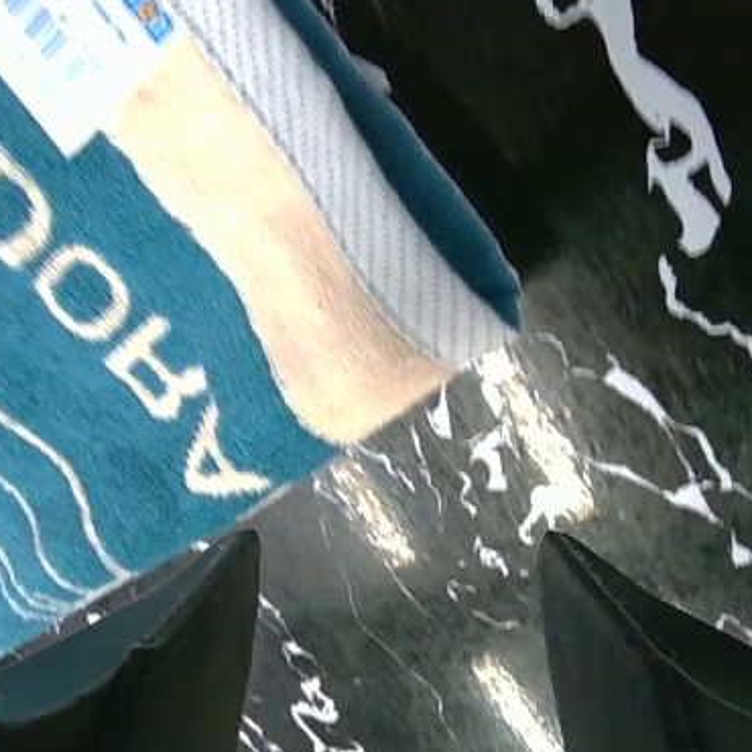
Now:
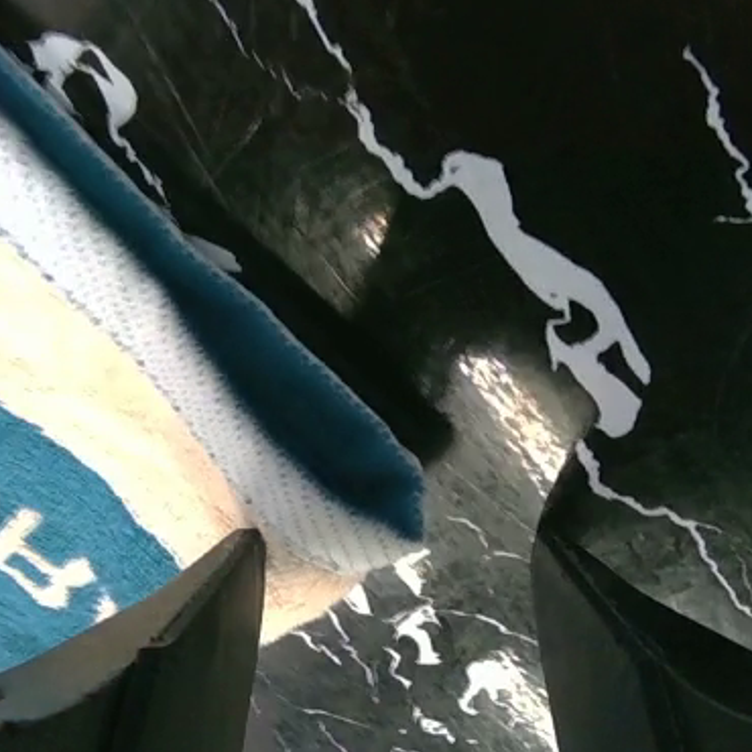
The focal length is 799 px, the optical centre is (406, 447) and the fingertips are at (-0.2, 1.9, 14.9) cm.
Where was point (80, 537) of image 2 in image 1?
[200, 344]
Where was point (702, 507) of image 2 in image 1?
out of view
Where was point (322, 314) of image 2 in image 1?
[456, 133]
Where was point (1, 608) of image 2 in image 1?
[111, 422]
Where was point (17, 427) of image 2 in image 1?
[170, 228]
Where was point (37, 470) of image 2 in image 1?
[178, 274]
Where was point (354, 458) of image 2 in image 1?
[468, 264]
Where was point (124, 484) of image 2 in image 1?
[249, 289]
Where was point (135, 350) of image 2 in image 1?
[291, 149]
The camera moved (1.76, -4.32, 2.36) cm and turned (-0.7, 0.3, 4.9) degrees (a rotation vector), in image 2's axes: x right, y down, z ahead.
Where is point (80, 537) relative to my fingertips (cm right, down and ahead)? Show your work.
In image 1: (200, 344)
Lens distortion: small
With the camera's turn undone = (200, 344) rotated by (0.7, -0.3, -4.9) degrees = (187, 352)
Parallax in y = 352 - 537 = -185 px
Pixels from centre = 352 - 447 = -95 px
Depth = (focal length · move down - pixels from centre · move ahead) / parallax = (799 · (-4.32) - (-95) · 2.36) / (-185) = (-3451.68 - (-224.2)) / (-185) = -3227.48 / (-185) = 17.4 cm
Right of the camera = (x - centre x) · depth / focal length = (80 - 406) · 17.4 / 799 = -7.1 cm
Down from the camera = (y - centre y) · depth / focal length = (537 - 447) · 17.4 / 799 = 2.0 cm
From the fingertips = (right, down, depth) - fingertips = (-7.1, 2.0, 17.4) - (-0.2, 1.9, 14.9) = (-6.9, 0.1, 2.5) cm
Between the fingers? no
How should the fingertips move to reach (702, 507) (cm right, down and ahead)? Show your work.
In image 1: out of view, so can't triangulate
Estimated depth ≈ 13.6 cm
Right of the camera = (x - centre x) · depth / focal length = (702 - 406) · 13.6 / 799 = 5.0 cm
Down from the camera = (y - centre y) · depth / focal length = (507 - 447) · 13.6 / 799 = 1.0 cm
From the fingertips = (right, down, depth) - fingertips = (5.0, 1.0, 13.6) - (-0.2, 1.9, 14.9) = (5.2, -0.9, -1.3) cm
Between the fingers? no
